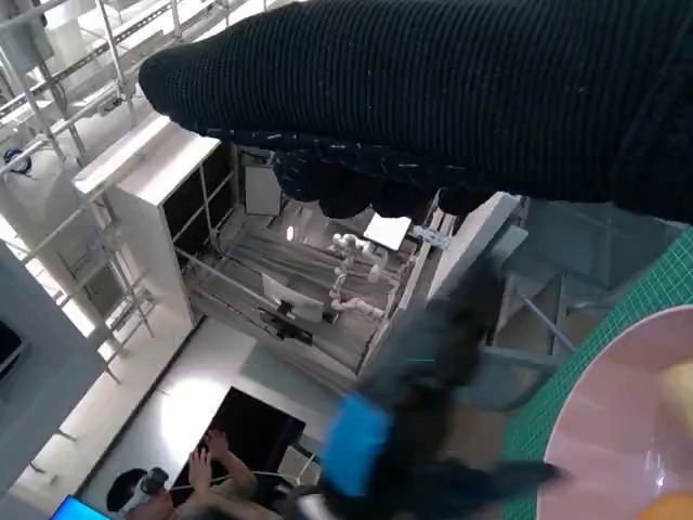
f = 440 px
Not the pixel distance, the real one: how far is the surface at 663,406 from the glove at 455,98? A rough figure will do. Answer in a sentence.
The segment joining the surface at 663,406 and the glove at 455,98 has a length of 33 cm.
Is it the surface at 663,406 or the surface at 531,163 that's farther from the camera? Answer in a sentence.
Ranking the surface at 663,406 and the surface at 531,163 by depth, the farther comes out as the surface at 663,406.
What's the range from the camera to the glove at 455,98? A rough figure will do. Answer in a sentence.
From the viewpoint of this photo, the glove at 455,98 is 7 cm away.
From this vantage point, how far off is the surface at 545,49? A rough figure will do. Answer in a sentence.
The camera sees the surface at 545,49 at a depth of 6 cm.
